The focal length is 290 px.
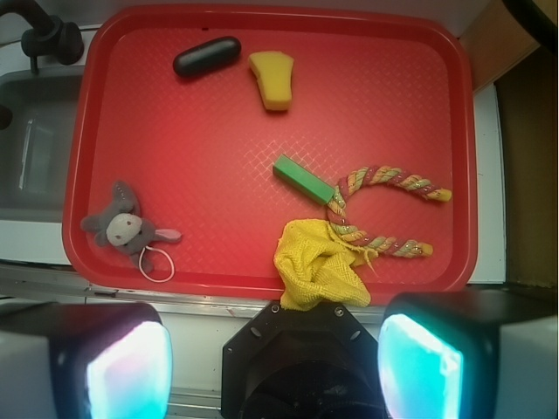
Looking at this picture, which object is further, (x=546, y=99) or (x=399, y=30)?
(x=399, y=30)

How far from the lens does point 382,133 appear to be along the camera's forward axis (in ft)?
0.969

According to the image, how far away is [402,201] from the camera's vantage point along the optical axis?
0.943 ft

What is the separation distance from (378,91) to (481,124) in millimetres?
121

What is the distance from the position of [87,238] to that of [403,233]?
0.329 metres

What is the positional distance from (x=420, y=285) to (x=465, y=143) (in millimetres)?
149

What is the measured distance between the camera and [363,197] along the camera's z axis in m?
0.287

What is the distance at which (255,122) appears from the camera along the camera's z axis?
0.305 m

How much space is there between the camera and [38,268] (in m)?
0.308

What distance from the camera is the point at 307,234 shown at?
269 millimetres

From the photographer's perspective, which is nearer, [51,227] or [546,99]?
[546,99]

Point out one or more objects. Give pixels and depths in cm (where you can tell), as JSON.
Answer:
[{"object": "green block", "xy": [303, 181], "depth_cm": 26.5}, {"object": "grey plush toy", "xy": [123, 229], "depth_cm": 26.7}, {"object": "yellow cloth", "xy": [319, 266], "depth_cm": 25.3}, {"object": "red tray", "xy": [219, 148], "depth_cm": 30.5}, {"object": "yellow sponge", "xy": [272, 80], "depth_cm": 27.9}, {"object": "striped rope toy", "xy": [384, 179]}]

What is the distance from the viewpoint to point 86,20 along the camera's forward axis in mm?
328

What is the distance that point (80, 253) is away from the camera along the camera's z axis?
11.58 inches

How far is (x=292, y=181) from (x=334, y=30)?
183 millimetres

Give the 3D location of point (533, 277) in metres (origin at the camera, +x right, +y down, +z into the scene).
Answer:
(0.261, 0.062, 0.256)

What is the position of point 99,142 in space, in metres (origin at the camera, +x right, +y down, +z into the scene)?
(-0.185, -0.079, 0.312)
